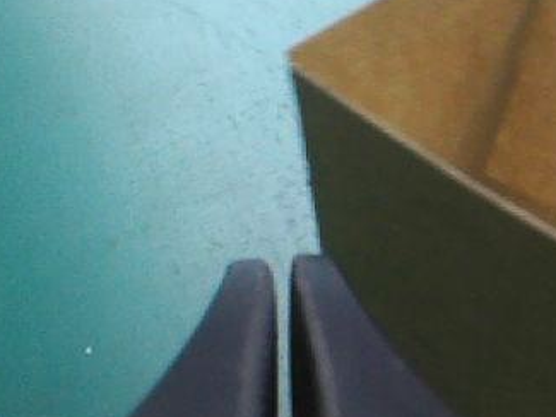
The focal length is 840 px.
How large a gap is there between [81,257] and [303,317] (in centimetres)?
29.4

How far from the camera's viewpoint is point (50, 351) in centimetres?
36.4

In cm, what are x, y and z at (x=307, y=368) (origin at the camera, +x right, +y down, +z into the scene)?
(0.3, 1.7, 9.5)

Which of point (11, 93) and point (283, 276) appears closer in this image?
point (283, 276)

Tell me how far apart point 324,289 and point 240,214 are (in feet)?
0.935

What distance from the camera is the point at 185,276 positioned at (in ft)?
1.237

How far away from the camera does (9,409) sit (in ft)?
1.157

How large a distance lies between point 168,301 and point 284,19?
0.162 metres

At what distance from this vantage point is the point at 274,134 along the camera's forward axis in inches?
16.07

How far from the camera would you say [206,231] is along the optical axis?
1.267 ft

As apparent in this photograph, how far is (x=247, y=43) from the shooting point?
43.2 centimetres

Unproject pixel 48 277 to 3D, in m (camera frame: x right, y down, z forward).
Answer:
(-0.100, 0.030, 0.377)

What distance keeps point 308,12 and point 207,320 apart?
1.184 ft

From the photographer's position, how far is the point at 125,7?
44.2 centimetres

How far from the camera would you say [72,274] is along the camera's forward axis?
1.239 ft

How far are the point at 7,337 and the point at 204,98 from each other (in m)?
0.142

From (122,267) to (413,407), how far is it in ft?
1.008

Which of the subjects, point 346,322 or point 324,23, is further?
point 324,23

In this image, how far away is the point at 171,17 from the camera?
439 mm

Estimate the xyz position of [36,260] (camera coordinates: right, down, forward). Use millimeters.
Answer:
(-107, 23, 381)

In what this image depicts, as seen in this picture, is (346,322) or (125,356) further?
(125,356)
